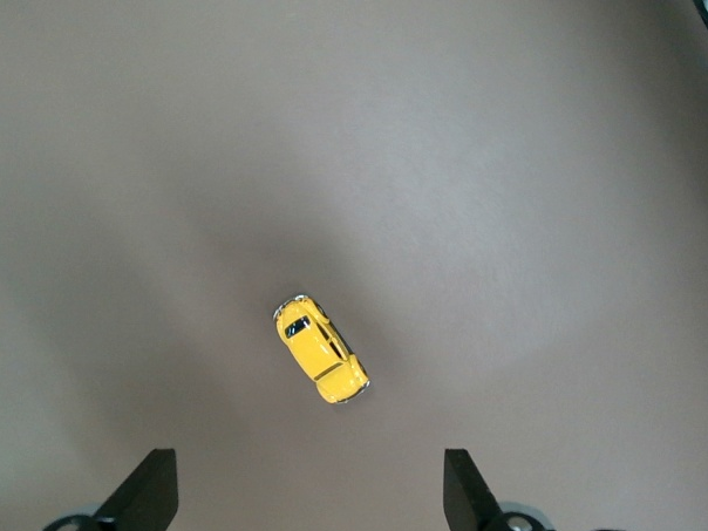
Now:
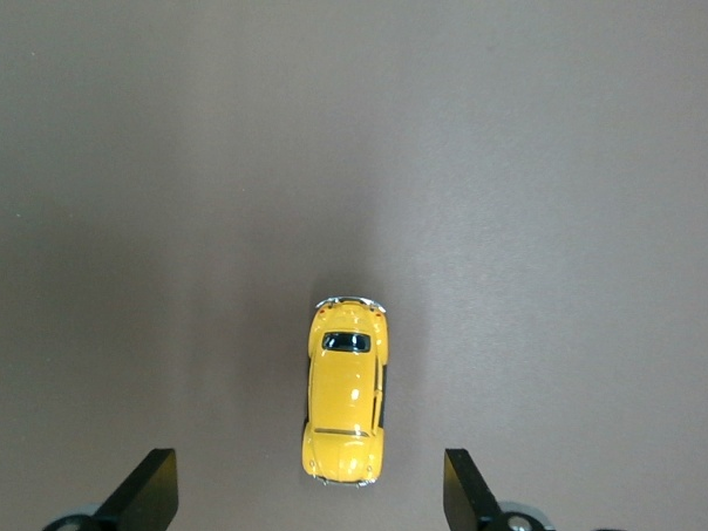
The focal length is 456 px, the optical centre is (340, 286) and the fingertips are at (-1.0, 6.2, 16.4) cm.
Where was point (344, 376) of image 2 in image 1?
[310, 343]
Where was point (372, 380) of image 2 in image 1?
[322, 336]
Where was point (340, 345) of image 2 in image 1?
[299, 328]
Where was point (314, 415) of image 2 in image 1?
[308, 372]
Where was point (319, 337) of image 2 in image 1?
[283, 332]
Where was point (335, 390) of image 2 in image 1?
[310, 353]
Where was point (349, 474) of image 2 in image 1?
[353, 389]
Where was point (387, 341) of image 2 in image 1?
[320, 312]
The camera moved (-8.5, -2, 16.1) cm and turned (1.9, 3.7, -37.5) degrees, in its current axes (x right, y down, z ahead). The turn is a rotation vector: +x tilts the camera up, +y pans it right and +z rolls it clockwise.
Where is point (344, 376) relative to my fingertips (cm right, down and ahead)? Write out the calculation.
Same point in image 1: (310, 343)
Lens distortion: small
Without the rotation = (310, 343) rotated by (-1.9, -3.7, 37.5) degrees = (248, 318)
Shift in x = 248 - 344 = -96 px
Pixels from centre = 248 - 340 = -92 px
Depth = (focal length × move right - pixels from centre × move ahead) / shift = (456 × (-8.5) - (-92) × 16.1) / (-96) = (-3876 - (-1481.2)) / (-96) = -2394.8 / (-96) = 24.9 cm
Right of the camera = (x - centre x) × depth / focal length = (344 - 340) × 24.9 / 456 = 0.2 cm
Down from the camera = (y - centre y) × depth / focal length = (376 - 286) × 24.9 / 456 = 4.9 cm
Offset = (right, down, depth) - fingertips = (0.2, 4.9, 24.9) - (-1.0, 6.2, 16.4) = (1.2, -1.3, 8.5) cm
Would the fingertips close on that exact spot? no
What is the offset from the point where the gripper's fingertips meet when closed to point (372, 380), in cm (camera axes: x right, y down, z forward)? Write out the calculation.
Same point in image 1: (322, 336)
Lens distortion: small
Without the rotation = (322, 336) rotated by (-1.9, -3.7, 37.5) degrees = (262, 320)
Shift in x = 262 - 372 = -110 px
Pixels from centre = 262 - 340 = -78 px
Depth = (focal length × move right - pixels from centre × move ahead) / shift = (456 × (-8.5) - (-78) × 16.1) / (-110) = (-3876 - (-1255.8)) / (-110) = -2620.2 / (-110) = 23.8 cm
Right of the camera = (x - centre x) × depth / focal length = (372 - 340) × 23.8 / 456 = 1.7 cm
Down from the camera = (y - centre y) × depth / focal length = (380 - 286) × 23.8 / 456 = 4.9 cm
Offset = (right, down, depth) - fingertips = (1.7, 4.9, 23.8) - (-1.0, 6.2, 16.4) = (2.7, -1.3, 7.4) cm
Would the fingertips close on that exact spot? no
